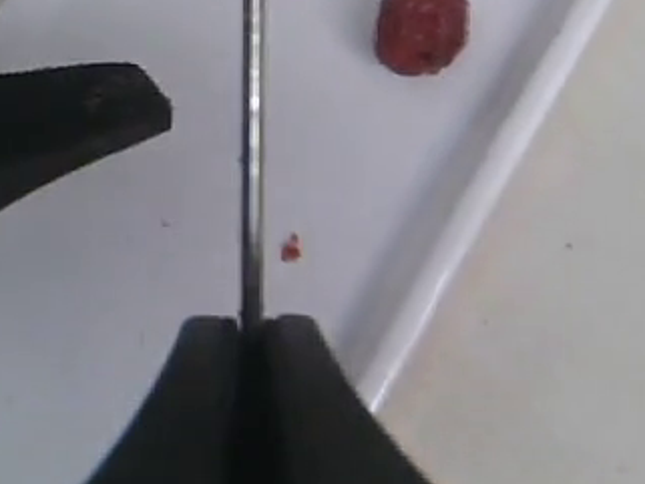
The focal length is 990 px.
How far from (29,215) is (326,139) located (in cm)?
10.1

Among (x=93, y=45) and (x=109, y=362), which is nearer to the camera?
(x=109, y=362)

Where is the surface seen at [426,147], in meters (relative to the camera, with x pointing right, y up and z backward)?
(0.025, 0.022, -0.235)

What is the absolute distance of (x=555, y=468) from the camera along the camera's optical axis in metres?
0.205

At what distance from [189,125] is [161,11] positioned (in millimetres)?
43

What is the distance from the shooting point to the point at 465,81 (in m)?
0.235

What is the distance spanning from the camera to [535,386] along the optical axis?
0.692ft

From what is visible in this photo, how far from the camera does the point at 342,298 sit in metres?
0.235

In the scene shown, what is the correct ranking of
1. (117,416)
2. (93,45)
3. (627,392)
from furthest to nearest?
(93,45) > (117,416) > (627,392)

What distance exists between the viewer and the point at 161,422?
3.64 inches

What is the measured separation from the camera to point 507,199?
224 millimetres

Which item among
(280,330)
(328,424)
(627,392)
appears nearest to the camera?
(328,424)

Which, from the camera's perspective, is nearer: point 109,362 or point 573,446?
point 573,446

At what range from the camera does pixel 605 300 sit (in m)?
0.208

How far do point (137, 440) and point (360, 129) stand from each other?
16.4 centimetres

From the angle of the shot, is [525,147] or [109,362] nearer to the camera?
[525,147]

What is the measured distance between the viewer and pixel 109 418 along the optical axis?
0.258 m

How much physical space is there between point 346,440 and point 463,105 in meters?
0.154

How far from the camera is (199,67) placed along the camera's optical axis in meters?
0.276

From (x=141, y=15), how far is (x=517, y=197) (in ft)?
0.441

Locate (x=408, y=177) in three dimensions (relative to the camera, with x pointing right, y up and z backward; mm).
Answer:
(20, 15, -235)

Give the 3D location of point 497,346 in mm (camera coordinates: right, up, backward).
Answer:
(36, -21, -216)
